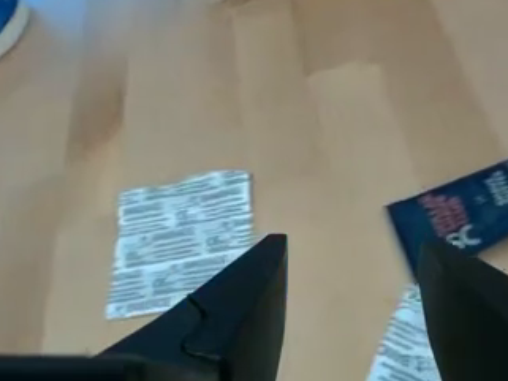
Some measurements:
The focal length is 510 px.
From the camera's view, which side of the tube, left or right, is nearer to the gripper?
=> left
Assuming grippers parked at each side edge of the image and the closer one picks things up, will the left gripper pick up the tube?
=> no
